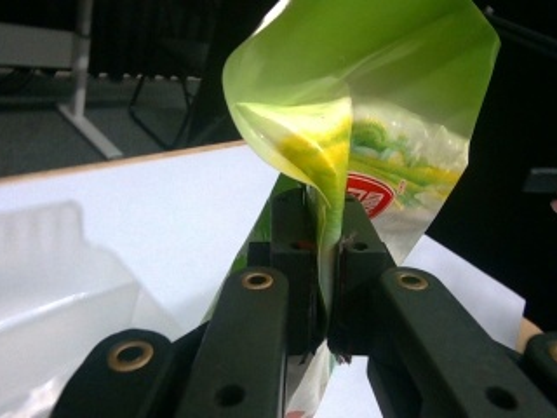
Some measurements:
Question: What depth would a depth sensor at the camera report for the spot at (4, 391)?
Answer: ~22.2 centimetres

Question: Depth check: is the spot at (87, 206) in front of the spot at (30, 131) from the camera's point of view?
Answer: yes

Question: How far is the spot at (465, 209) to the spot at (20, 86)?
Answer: ~207.8 centimetres

